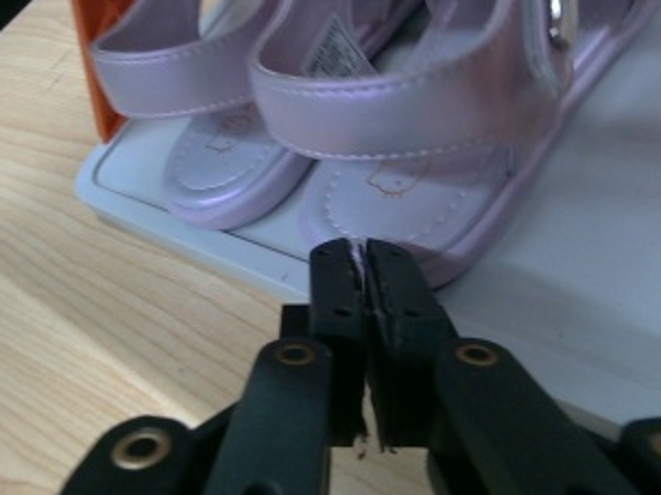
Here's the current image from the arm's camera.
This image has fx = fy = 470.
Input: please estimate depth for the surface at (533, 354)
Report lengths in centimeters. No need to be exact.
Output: 10 centimeters.
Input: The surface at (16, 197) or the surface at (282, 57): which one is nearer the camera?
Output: The surface at (282, 57).
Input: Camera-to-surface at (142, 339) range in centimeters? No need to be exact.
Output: 16 centimeters.
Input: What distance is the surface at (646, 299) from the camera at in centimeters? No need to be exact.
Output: 10 centimeters.
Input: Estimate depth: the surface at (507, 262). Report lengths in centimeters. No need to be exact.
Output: 12 centimeters.
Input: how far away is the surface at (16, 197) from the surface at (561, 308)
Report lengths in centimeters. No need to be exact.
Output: 26 centimeters.
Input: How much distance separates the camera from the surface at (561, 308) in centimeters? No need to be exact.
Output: 11 centimeters.
